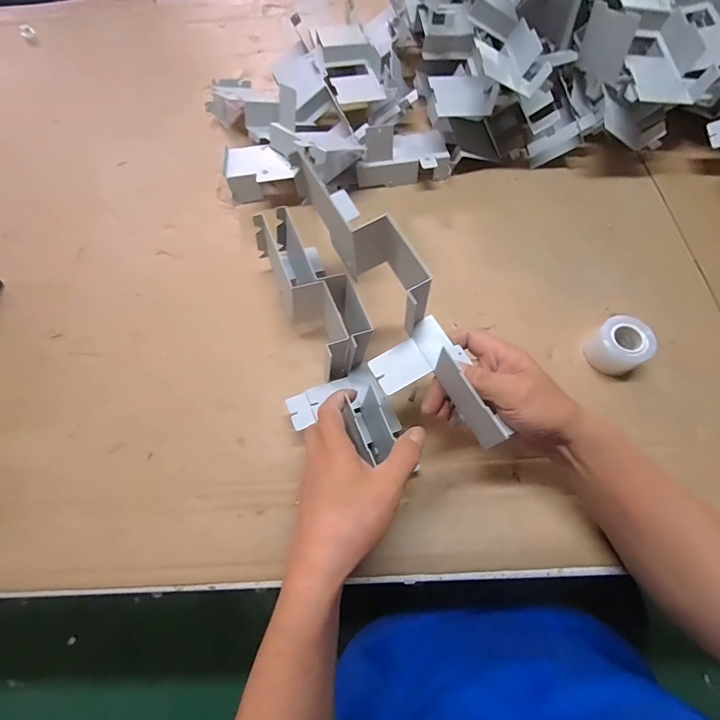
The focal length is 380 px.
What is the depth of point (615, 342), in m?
0.413
